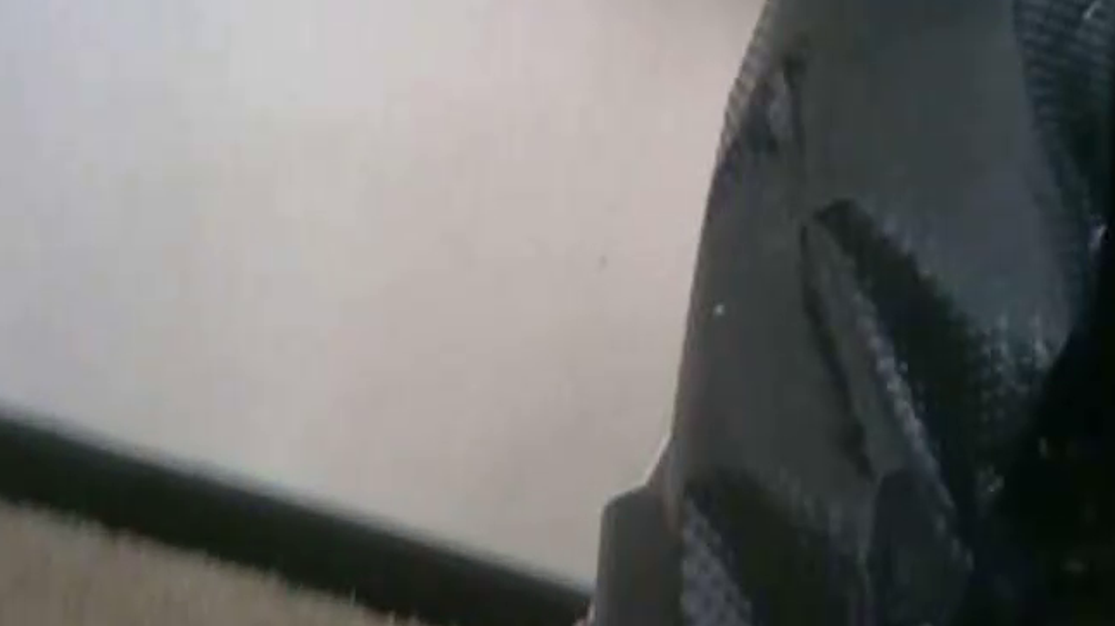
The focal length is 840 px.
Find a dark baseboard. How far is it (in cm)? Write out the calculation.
Position in the image: (178, 506)
Opposite edges: (187, 550), (210, 476)
Apparent size = √((210 - 187)² + (550 - 476)²) = 77 px
Real size ≈ 4.8 cm
Depth = focal length · real size / apparent size = 840 · 4.8 / 77 = 52.4 cm
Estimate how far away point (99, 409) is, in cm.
49.0
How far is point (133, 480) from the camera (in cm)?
51.3
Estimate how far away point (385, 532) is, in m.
0.538
